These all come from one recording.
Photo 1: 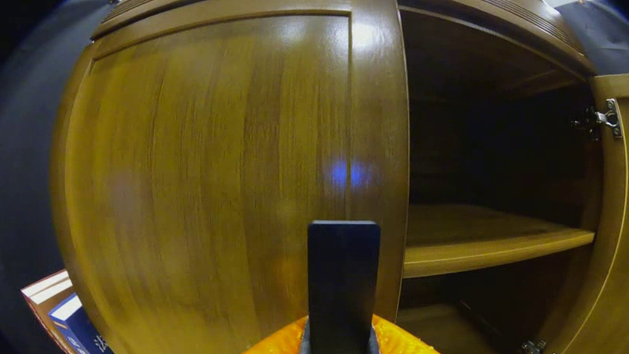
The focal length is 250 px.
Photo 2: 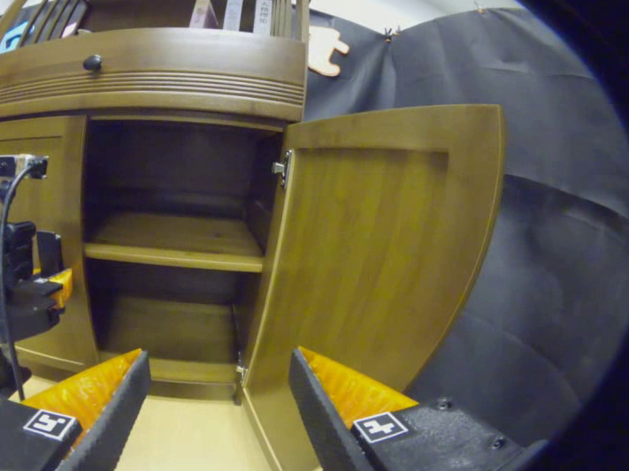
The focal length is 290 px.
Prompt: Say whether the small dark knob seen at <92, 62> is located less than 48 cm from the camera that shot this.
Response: Yes

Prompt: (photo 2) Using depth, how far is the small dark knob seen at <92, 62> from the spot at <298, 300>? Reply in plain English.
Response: That's roughly 43.4 cm.

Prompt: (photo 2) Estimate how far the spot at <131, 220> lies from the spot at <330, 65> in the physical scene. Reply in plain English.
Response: approx 92.0 cm

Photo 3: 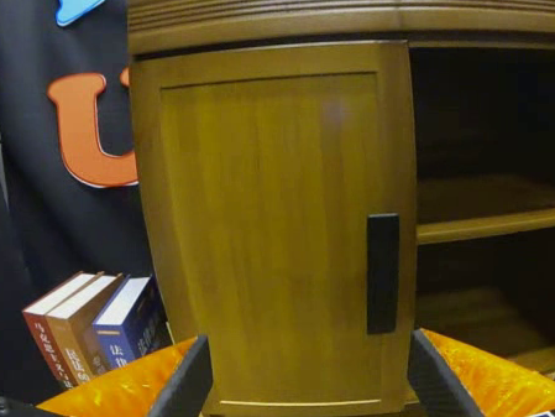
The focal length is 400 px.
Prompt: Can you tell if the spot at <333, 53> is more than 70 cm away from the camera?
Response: No

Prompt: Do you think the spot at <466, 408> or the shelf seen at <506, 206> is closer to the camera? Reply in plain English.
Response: It's the spot at <466, 408>.

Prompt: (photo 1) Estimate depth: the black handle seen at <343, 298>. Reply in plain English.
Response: Close to 9.6 cm.

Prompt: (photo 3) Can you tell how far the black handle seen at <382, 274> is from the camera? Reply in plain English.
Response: Maybe 35.2 cm.

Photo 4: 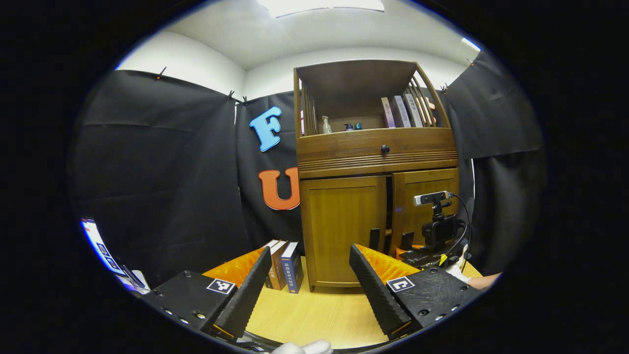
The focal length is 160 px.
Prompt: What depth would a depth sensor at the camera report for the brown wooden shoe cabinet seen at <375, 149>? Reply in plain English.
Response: I'd say 42.2 cm.

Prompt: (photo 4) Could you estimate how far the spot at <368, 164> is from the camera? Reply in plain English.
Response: About 42.8 cm.

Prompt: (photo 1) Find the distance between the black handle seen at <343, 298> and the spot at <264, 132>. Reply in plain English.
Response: Looks like 9.1 cm.

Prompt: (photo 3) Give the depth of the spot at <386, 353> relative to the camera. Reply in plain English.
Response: The spot at <386, 353> sits about 39.8 cm away.

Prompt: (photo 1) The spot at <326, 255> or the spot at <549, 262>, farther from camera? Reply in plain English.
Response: Looks like the spot at <549, 262>.

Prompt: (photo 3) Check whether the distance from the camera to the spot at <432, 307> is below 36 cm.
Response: No

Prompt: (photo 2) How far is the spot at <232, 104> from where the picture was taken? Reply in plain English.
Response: 31.0 cm from the camera.

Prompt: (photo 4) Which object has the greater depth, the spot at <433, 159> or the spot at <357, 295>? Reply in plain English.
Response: The spot at <357, 295> lies farther out.

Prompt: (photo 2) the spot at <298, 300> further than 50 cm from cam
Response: No

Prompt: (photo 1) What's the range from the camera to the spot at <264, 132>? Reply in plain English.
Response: About 11.2 cm.

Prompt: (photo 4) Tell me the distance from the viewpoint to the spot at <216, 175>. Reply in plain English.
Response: I'd say 83.7 cm.

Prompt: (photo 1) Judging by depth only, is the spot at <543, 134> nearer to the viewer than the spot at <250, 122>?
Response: No

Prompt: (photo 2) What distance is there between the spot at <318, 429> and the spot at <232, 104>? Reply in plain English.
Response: 36.7 cm

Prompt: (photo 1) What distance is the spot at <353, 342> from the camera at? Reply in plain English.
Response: Close to 9.4 cm.

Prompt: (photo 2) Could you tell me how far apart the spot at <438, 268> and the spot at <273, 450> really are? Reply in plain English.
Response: Around 39.3 cm.

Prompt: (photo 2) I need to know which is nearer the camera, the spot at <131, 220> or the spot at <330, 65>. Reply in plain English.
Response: The nearer one is the spot at <131, 220>.

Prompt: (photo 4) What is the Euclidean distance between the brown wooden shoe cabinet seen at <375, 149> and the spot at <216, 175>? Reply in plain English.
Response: Straight line: 88.0 cm.

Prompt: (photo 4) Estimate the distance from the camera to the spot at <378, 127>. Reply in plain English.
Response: Roughly 75.4 cm.

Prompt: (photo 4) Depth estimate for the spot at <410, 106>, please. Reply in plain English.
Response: About 55.2 cm.

